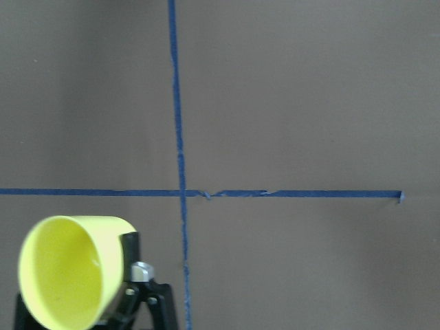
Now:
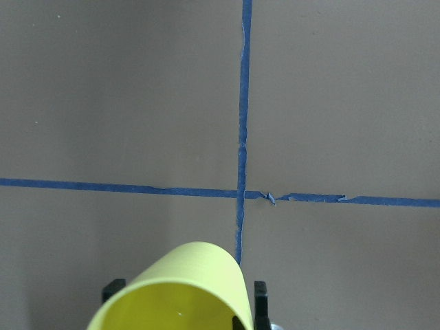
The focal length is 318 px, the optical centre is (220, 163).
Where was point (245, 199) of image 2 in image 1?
[186, 197]
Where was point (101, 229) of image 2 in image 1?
hidden
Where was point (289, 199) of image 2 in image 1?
[222, 195]
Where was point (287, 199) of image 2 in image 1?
[220, 195]
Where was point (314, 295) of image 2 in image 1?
[251, 278]
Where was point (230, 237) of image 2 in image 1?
[177, 230]
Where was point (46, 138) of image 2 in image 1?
[30, 155]
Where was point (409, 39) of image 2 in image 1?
[304, 59]
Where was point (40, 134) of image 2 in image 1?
[25, 151]
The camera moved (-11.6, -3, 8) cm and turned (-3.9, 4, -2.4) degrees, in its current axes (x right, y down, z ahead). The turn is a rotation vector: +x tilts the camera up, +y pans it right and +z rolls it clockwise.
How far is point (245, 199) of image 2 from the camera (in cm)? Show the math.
Same point in image 1: (186, 197)
Lens distortion: small
With the camera's turn undone = (186, 197) rotated by (3.9, -4, 2.4) degrees = (163, 174)
Shift in x = 163 − 245 = -82 px
Pixels from centre = 163 − 220 = -57 px
Depth = (focal length × move right − pixels from centre × move ahead) / shift = (318 × (-11.6) − (-57) × 8) / (-82) = (-3688.8 − (-456)) / (-82) = -3232.8 / (-82) = 39.4 cm
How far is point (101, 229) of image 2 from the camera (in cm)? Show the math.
Same point in image 1: hidden, so can't triangulate
Estimated depth ≈ 41.4 cm
